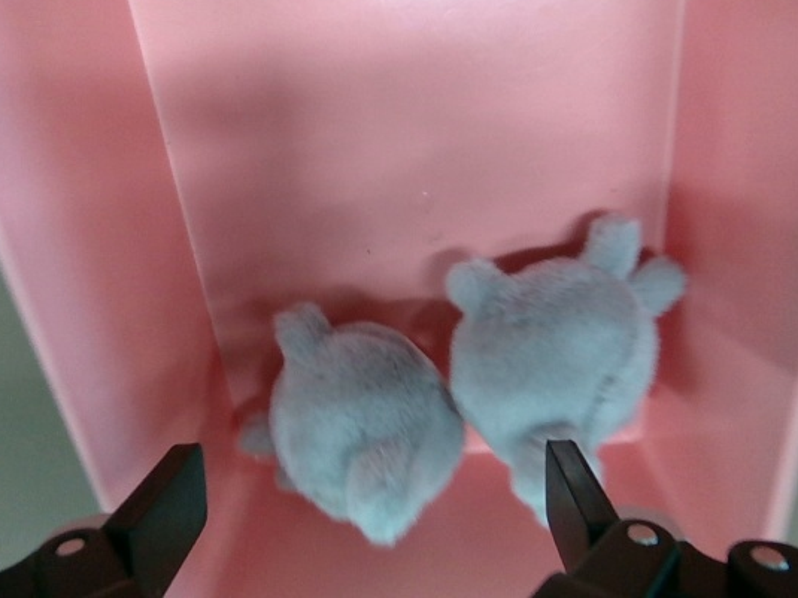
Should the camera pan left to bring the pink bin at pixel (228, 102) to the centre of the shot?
yes
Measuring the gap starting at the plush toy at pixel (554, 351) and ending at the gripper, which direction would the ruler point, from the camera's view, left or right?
left
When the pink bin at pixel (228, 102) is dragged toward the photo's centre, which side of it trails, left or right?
left
